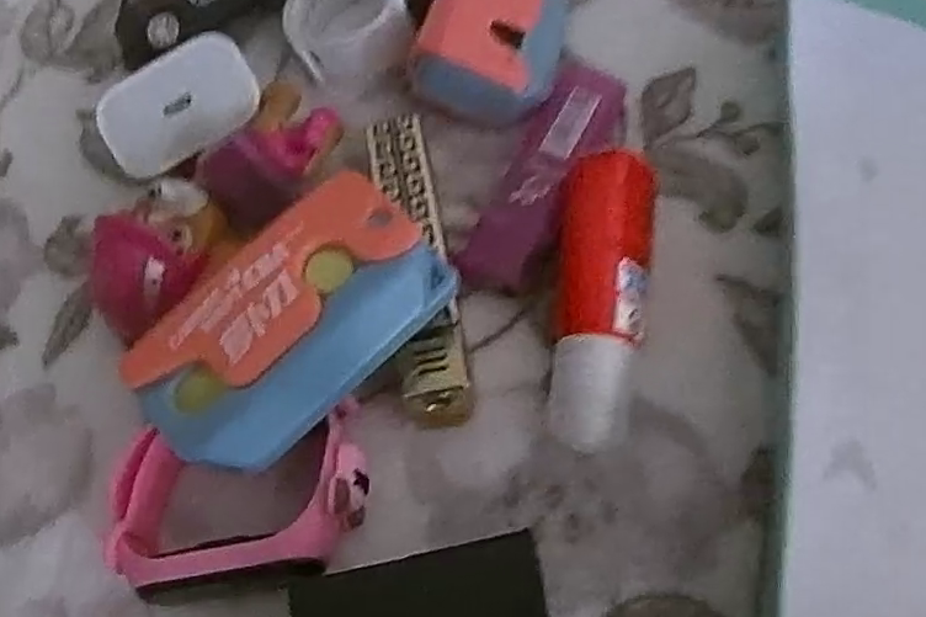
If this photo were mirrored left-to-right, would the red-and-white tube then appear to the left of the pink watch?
Yes
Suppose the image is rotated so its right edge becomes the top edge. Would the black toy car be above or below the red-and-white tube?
Below
